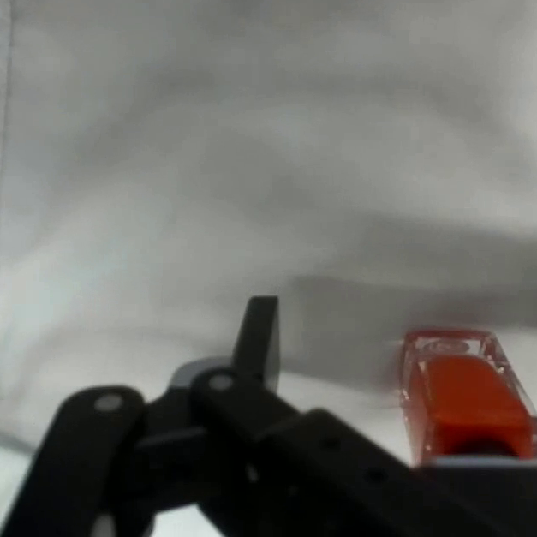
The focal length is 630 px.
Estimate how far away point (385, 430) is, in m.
0.191
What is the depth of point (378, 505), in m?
0.078
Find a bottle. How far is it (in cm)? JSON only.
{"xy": [469, 414], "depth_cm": 14.4}
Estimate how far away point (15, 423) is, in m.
0.188
